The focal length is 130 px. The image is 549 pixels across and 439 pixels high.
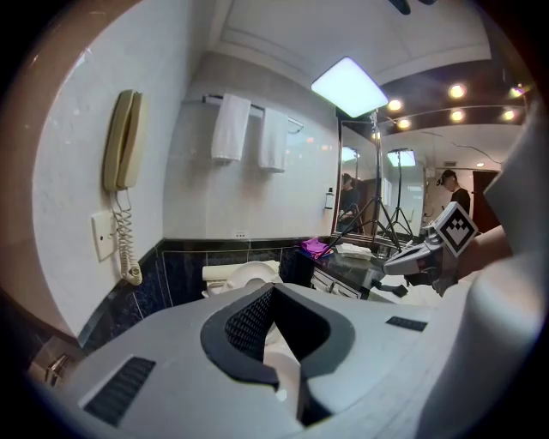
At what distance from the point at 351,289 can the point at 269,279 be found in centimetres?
39.8

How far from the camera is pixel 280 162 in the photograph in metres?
0.639

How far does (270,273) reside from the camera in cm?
59.2

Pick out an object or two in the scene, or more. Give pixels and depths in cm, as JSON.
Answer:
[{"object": "seat", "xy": [249, 276], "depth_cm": 55.6}]

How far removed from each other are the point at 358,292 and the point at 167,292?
966 millimetres

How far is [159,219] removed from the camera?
483mm

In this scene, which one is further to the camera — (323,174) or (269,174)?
(323,174)

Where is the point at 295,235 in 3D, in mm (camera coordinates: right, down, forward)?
(164, 123, 881)

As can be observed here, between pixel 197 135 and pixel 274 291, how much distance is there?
0.749 m

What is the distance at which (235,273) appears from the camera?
1.715 ft

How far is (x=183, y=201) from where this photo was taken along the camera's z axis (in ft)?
1.832

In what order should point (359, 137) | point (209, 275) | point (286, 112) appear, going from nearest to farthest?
1. point (209, 275)
2. point (286, 112)
3. point (359, 137)

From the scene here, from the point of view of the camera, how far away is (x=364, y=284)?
1.581 feet

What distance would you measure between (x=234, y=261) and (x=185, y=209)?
1.280 feet

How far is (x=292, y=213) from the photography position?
84.5 cm

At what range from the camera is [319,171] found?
0.908 m

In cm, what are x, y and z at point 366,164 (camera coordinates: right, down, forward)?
(84.1, -47.5, 95.1)

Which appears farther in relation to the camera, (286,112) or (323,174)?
(323,174)
